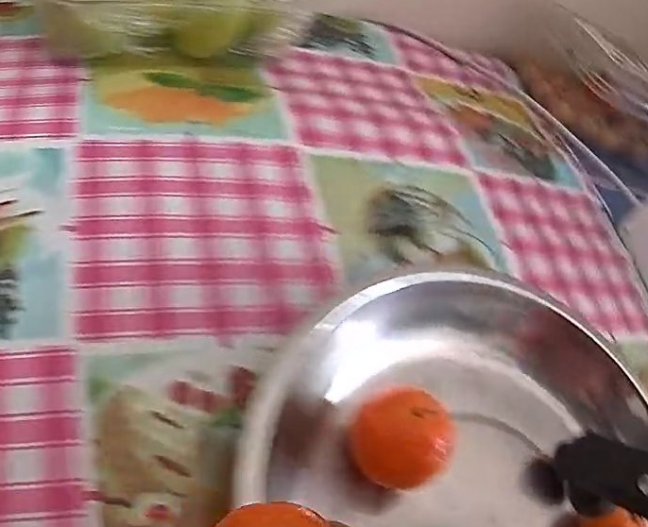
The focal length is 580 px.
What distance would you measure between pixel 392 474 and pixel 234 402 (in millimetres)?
68

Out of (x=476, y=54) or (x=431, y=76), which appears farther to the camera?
(x=476, y=54)

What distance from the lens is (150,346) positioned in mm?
226

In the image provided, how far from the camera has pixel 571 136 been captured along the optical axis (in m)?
0.46

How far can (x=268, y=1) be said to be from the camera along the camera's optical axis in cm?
34.9

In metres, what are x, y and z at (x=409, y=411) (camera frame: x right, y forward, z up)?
(0.032, 0.208, -0.054)

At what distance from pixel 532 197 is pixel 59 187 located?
0.999ft

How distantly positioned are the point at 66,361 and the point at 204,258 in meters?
0.08

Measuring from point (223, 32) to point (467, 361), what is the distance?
9.71 inches

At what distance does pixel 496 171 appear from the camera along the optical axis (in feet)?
1.30

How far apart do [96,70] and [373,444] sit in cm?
28.0

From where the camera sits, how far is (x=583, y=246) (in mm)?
387

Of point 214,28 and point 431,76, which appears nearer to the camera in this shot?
point 214,28

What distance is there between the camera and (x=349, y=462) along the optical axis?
0.22m

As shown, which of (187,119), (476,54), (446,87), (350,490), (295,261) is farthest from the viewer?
(476,54)

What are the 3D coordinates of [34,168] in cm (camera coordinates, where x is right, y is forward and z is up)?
(-14.2, 26.5, 5.4)

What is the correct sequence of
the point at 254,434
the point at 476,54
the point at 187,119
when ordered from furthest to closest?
the point at 476,54, the point at 187,119, the point at 254,434

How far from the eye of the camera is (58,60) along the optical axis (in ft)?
1.09

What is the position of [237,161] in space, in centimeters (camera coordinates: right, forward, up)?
(-4.5, 31.1, 5.7)

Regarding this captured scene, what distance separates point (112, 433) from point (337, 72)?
0.31m

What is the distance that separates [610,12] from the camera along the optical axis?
0.53m

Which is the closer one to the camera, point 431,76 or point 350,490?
point 350,490

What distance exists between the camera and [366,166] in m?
0.34
